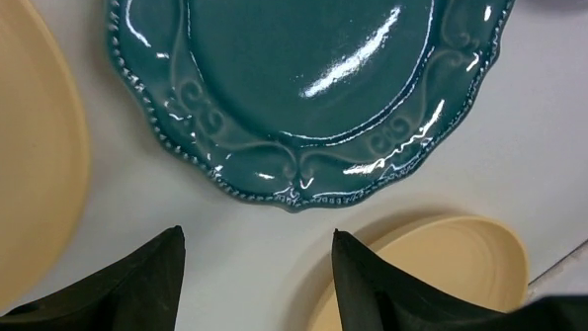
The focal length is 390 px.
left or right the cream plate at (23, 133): left
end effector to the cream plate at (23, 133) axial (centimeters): 4.8
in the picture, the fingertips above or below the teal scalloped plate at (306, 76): below
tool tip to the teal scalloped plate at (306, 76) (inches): 3.8
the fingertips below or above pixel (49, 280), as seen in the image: above
